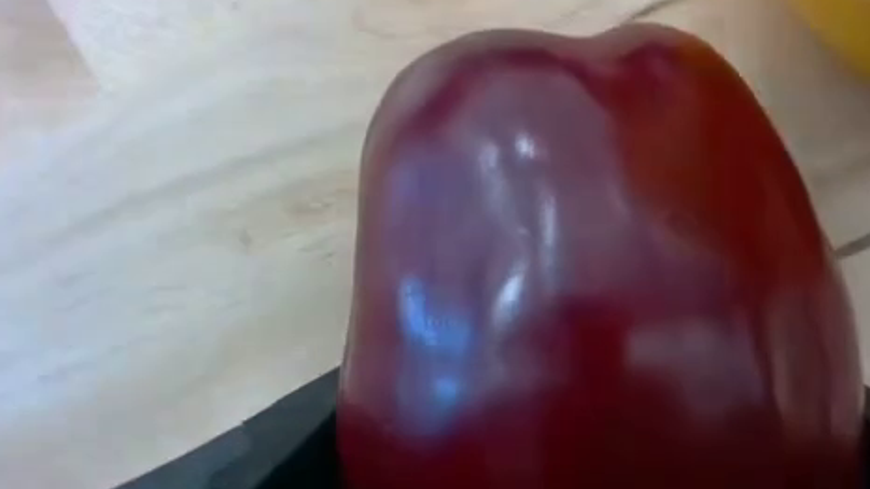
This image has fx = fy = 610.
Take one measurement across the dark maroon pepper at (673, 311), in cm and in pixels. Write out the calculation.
True span ≈ 6.1 cm
Edges: (353, 311), (850, 311)
Span in the image = 850 - 353 = 497 px
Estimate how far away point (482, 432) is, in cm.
6.5
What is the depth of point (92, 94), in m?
0.12
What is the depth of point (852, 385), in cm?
7.1
